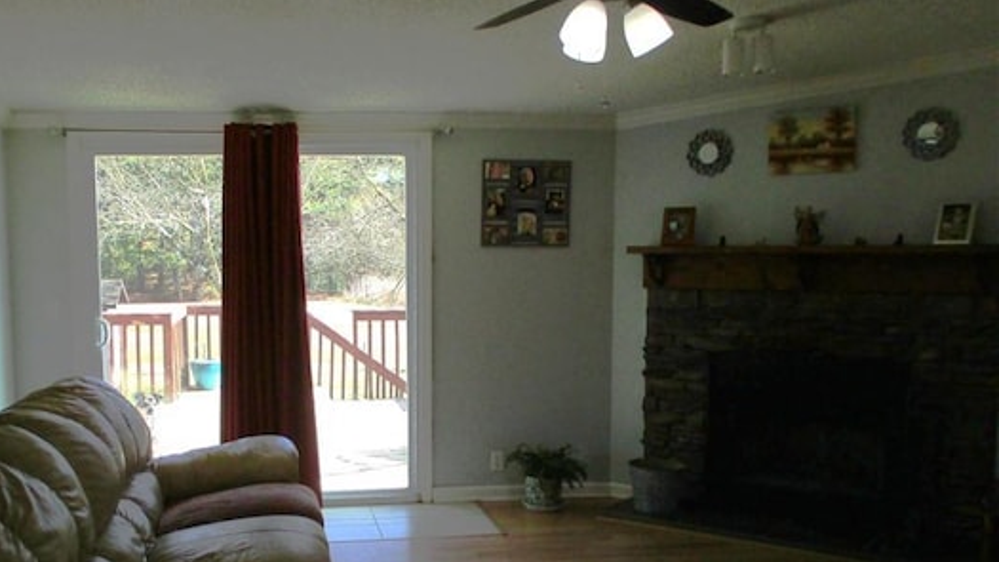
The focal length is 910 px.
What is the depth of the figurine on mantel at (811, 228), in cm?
450.0
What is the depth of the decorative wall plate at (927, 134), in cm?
416.0
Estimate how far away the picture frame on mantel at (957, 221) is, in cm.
406.2
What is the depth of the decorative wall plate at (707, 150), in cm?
489.1
